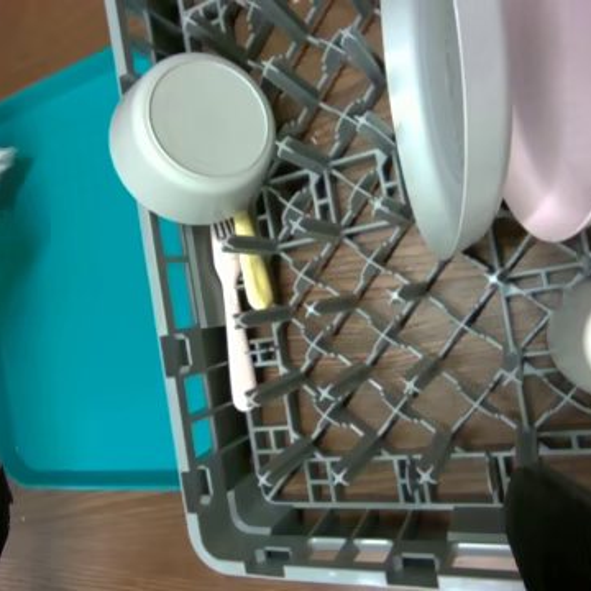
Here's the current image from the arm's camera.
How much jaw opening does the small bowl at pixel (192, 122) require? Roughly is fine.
11 centimeters.
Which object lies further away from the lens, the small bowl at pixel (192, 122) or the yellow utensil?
The yellow utensil.
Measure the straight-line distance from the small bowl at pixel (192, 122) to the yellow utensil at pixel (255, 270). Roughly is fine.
12 centimeters.
